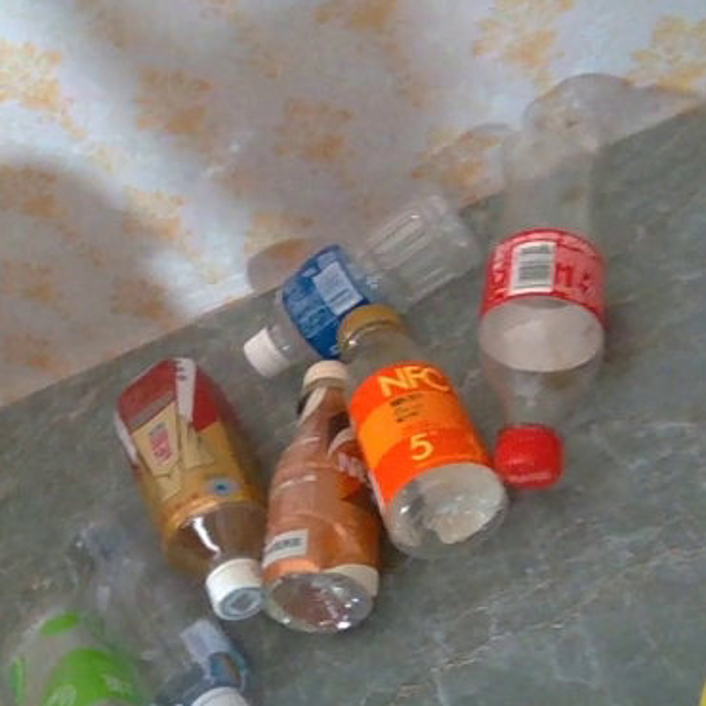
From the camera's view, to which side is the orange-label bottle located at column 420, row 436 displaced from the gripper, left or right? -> right
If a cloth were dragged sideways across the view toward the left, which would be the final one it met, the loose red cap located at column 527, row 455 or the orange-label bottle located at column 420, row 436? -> the orange-label bottle
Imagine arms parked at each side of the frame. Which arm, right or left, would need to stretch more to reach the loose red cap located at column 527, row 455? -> left
